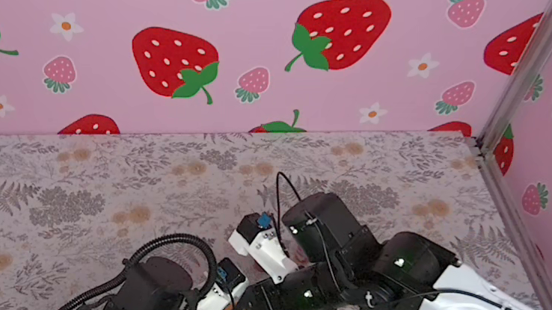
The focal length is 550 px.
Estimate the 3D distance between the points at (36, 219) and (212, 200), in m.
0.360
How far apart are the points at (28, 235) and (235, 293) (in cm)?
56.7
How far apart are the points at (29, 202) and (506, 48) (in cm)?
101.4
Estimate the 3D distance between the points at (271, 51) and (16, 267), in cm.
65.7
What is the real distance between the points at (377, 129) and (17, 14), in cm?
80.9
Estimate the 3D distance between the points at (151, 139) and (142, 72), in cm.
16.9
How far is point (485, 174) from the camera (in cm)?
121.3
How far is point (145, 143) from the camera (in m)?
1.238
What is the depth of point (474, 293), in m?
0.490
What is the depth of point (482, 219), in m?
1.107
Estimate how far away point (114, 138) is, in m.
1.249
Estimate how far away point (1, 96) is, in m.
1.174
